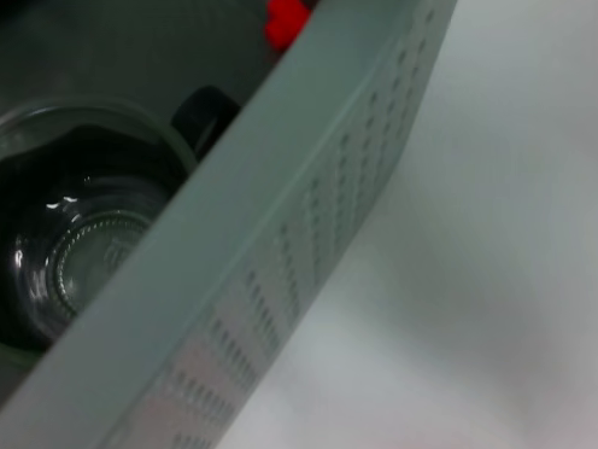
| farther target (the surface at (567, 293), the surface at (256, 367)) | surface at (567, 293) |
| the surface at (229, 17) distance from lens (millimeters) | 265 |
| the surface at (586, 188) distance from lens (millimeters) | 244 |
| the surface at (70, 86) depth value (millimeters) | 258 |
